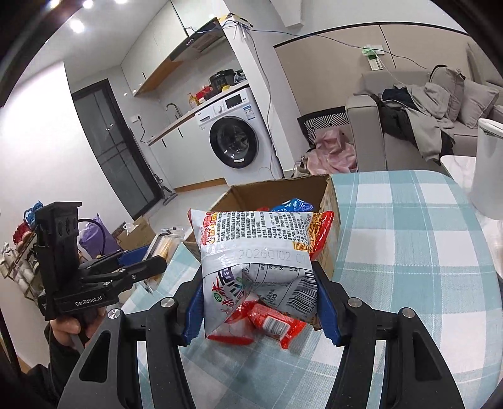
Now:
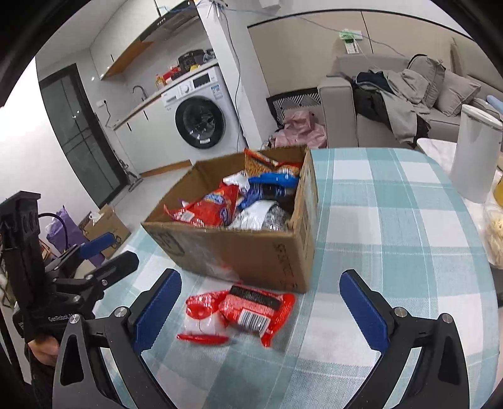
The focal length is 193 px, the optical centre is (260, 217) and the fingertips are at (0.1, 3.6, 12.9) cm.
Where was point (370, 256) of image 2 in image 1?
[383, 275]
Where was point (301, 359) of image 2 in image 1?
[313, 362]
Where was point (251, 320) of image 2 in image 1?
[273, 326]
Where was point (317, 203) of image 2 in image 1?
[338, 226]
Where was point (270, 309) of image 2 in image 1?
[290, 316]
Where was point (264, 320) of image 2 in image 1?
[284, 326]
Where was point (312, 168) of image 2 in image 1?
[334, 195]
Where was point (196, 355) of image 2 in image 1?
[223, 354]
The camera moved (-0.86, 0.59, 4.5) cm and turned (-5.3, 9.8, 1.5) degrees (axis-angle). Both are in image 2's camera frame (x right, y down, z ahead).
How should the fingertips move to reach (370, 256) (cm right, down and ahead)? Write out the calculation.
Same point in image 1: (383, 275)
Lens distortion: too large to triangulate
Estimated depth ≈ 24.2 cm
Right of the camera ≈ 15.9 cm
Down from the camera ≈ 5.6 cm
Offset = (right, down, depth) − fingertips = (15.9, 5.6, 24.2) − (0.1, 3.6, 12.9) = (15.8, 2.0, 11.3) cm
Between the fingers? no
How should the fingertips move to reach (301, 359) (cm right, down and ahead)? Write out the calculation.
Same point in image 1: (313, 362)
Lens distortion: too large to triangulate
Estimated depth ≈ 17.3 cm
Right of the camera ≈ 4.7 cm
Down from the camera ≈ 16.2 cm
Offset = (right, down, depth) − fingertips = (4.7, 16.2, 17.3) − (0.1, 3.6, 12.9) = (4.6, 12.6, 4.4) cm
Between the fingers? no
